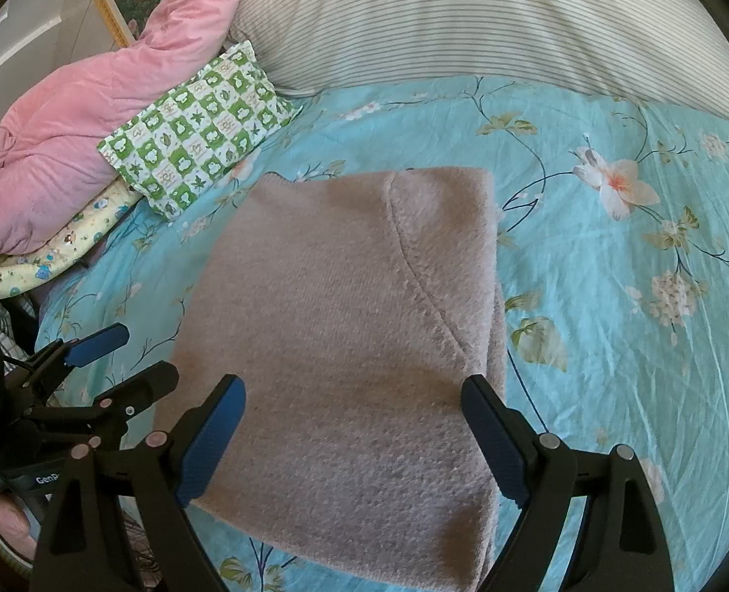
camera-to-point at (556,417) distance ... 0.139 m
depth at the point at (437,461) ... 0.115 m
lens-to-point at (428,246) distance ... 0.172 m
